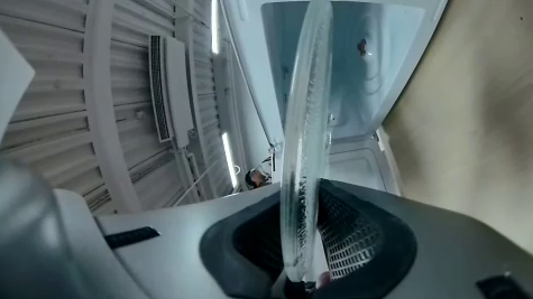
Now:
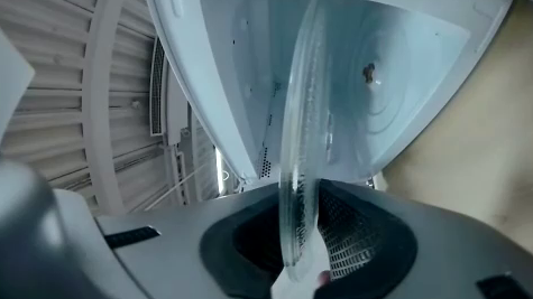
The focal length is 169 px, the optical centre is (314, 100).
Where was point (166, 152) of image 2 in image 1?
[177, 156]
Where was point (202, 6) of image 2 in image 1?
[262, 13]
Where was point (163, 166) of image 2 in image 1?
[176, 170]
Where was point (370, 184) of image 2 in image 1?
[375, 139]
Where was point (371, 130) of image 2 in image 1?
[369, 92]
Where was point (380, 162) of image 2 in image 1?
[379, 117]
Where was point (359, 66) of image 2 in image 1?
[353, 44]
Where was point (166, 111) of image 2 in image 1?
[171, 116]
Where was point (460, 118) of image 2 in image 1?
[432, 69]
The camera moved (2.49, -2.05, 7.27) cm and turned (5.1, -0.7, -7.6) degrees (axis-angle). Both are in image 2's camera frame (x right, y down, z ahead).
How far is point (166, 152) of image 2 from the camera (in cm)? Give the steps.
Same point in image 1: (177, 156)
Lens distortion: too large to triangulate
Depth ≈ 212.5 cm
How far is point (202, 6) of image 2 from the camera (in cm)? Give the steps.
Same point in image 1: (262, 13)
Lens distortion: too large to triangulate
Depth ≈ 7.7 cm
